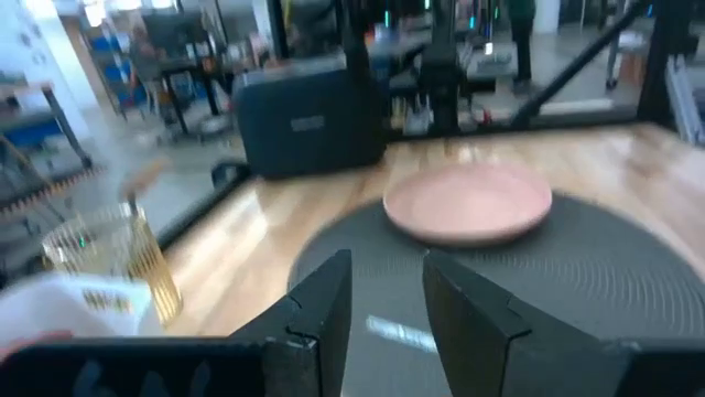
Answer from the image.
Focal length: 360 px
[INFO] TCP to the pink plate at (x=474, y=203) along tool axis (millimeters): 325
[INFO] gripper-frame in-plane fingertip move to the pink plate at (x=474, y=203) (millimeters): right by 137; down by 99
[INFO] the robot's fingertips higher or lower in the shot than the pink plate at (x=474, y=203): lower
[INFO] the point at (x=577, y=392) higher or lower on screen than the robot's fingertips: lower
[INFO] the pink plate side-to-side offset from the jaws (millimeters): right by 137
